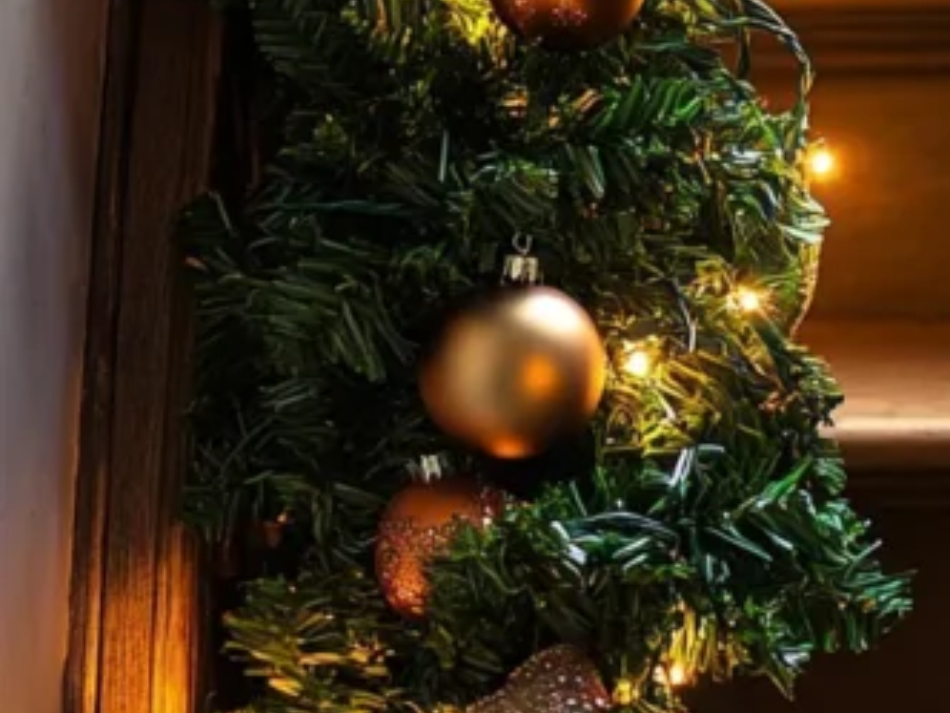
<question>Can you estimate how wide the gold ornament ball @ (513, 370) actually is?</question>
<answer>Maybe 0.07 m.</answer>
